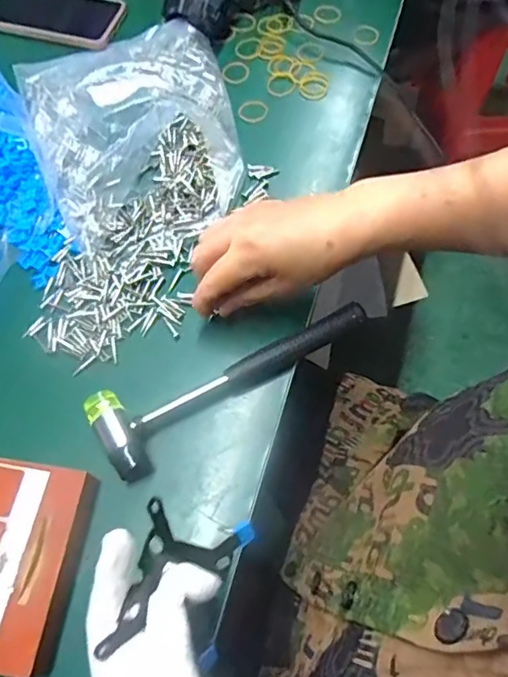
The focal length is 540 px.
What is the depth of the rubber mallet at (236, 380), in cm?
44.7
